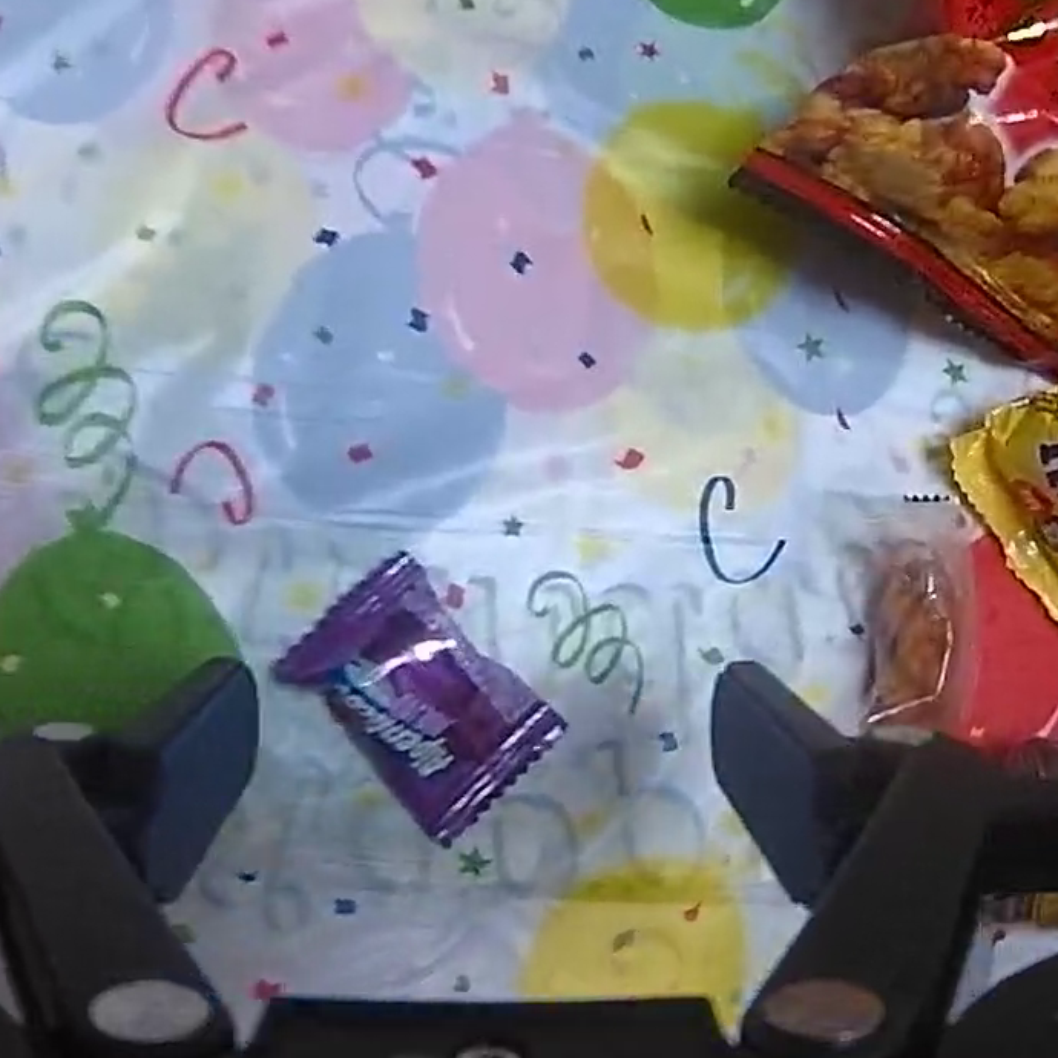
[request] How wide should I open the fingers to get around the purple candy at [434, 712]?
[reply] Looks like 2.5 centimetres.
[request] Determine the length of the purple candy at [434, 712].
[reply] Probably 4.2 centimetres.
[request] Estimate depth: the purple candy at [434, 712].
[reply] Depth: 18.2 centimetres.
